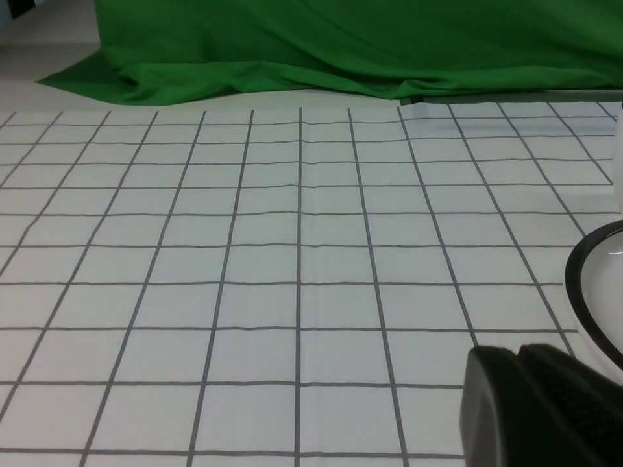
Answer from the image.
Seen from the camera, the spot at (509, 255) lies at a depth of 38.1 centimetres.
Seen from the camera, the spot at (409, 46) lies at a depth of 60.3 centimetres.
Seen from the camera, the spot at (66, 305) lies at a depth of 34.0 centimetres.
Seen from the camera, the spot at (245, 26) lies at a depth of 60.3 centimetres.
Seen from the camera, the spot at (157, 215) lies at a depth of 42.0 centimetres.
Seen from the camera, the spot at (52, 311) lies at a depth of 33.5 centimetres.
